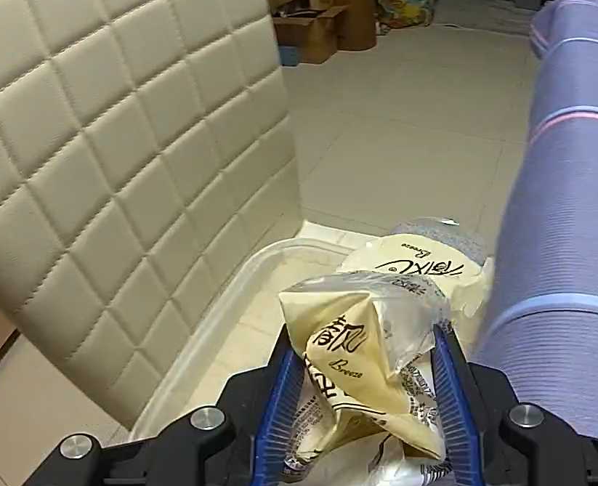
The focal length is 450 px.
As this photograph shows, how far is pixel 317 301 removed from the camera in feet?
0.35

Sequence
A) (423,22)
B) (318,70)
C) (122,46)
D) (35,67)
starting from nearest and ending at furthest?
(35,67)
(122,46)
(318,70)
(423,22)

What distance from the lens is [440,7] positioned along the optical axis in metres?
2.61

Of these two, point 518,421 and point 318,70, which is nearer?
point 518,421

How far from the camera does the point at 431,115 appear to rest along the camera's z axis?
5.384 feet

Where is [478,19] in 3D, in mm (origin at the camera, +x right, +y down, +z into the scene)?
(1092, -1412, 2386)

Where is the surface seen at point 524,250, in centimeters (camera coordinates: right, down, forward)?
(11.1, 0.5, 20.1)

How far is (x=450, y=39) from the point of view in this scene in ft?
7.16

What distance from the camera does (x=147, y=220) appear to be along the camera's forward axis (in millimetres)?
383

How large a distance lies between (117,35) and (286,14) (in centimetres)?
194.6

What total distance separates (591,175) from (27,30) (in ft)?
1.22

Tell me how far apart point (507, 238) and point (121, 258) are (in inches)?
11.76

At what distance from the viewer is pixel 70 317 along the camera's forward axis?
31.3 centimetres

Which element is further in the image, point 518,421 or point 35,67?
point 35,67

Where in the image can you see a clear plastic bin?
[221, 309]

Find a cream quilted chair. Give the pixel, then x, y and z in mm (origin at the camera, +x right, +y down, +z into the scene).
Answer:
(76,104), at (-170, -99, 293)

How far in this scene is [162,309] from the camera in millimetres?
422

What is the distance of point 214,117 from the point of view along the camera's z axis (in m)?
0.43

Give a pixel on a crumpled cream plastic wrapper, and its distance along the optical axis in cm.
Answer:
(367,367), 9.6 cm

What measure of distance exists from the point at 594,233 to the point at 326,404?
6.30 inches
